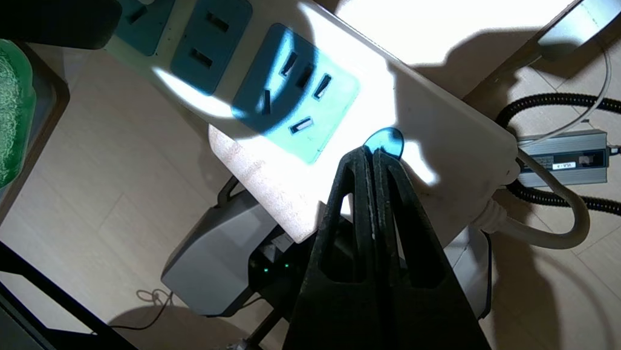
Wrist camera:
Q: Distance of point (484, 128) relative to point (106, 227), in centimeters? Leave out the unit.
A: 124.9
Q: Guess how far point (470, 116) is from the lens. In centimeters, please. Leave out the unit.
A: 12.8
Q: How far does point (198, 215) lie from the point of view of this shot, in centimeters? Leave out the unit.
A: 104.1
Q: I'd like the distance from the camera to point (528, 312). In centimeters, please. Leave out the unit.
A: 87.6
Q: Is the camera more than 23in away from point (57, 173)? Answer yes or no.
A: yes
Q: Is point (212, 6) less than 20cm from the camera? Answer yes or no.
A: yes
